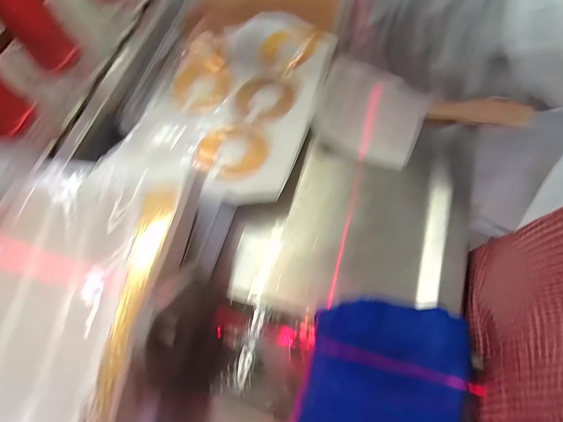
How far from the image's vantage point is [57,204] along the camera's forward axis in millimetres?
363

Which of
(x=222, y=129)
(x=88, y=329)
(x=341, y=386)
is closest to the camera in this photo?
(x=341, y=386)

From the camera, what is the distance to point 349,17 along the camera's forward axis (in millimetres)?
336

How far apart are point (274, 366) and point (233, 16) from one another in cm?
41.8

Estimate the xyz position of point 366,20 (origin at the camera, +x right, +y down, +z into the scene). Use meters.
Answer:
(0.081, -0.183, 0.328)

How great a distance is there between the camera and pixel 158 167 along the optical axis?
1.256 ft

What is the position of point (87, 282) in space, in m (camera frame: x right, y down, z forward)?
(-0.191, 0.071, 0.337)

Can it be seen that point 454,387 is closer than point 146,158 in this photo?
Yes

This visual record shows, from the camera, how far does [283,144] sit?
40.5 centimetres

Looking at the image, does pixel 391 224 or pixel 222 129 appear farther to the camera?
pixel 222 129

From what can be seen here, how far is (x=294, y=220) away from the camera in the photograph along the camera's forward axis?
396 mm

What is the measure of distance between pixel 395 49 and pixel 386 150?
112mm

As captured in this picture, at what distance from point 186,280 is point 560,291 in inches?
10.18

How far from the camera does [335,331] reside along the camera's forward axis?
30.4cm

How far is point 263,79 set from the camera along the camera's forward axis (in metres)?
0.474

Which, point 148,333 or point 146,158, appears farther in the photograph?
point 146,158

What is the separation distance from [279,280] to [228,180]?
12.1 cm

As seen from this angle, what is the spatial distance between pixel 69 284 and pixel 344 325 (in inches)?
10.61

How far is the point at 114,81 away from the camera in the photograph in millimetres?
480

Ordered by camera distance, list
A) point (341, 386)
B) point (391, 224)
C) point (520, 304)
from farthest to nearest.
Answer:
point (391, 224) → point (341, 386) → point (520, 304)

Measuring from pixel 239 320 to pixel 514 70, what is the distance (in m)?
0.318

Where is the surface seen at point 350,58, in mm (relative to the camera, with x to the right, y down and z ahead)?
(80, -175, 393)

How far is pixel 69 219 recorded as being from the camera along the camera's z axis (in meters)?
0.356
